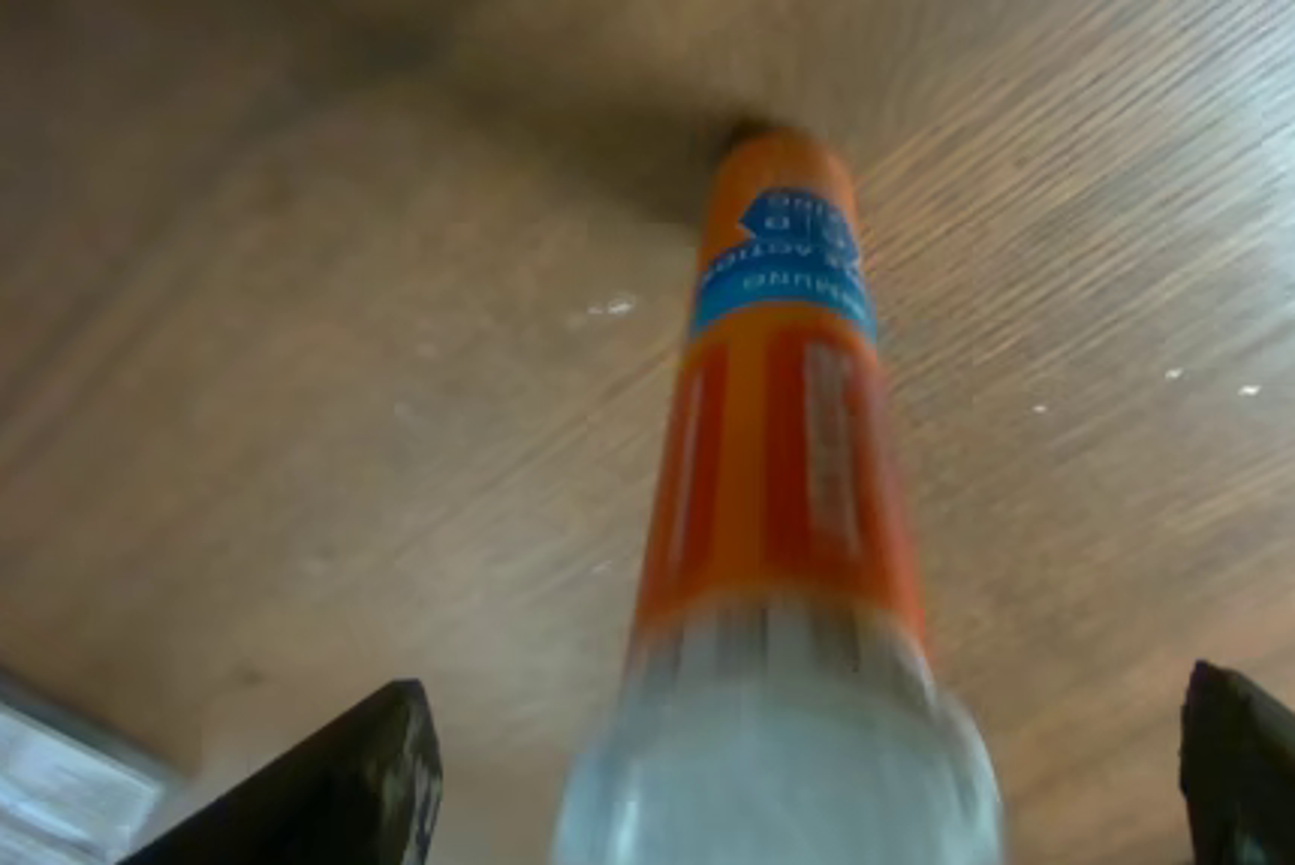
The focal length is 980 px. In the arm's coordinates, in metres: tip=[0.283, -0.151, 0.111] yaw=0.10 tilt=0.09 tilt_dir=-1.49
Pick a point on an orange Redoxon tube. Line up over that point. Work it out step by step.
Orange Redoxon tube: pixel (775, 513)
Where the gripper would land: (776, 261)
Error right in the image ≈ 0.000 m
Error up in the image ≈ 0.021 m (measured in the arm's xy plane; from this camera angle, the point appears below the landing spot)
Image right, in the arm's axes = (cos(yaw), sin(yaw)) = (cos(0.10), sin(0.10)) = (0.995, 0.100)
Image up, in the arm's axes = (-sin(yaw), cos(yaw)) = (-0.100, 0.995)
Move = error right × image right + error up × image up = 0.000 × (0.995, 0.100) + 0.021 × (-0.100, 0.995) = (-0.002, 0.021) m
New position = tip + move = (0.283, -0.151) + (-0.002, 0.021) = (0.281, -0.130) m
Length of the move = √((-0.002)² + 0.021²) = 0.021 m
Lined up to begin with (within 0.02 m)? 0.021 ≥ 0.02, so no
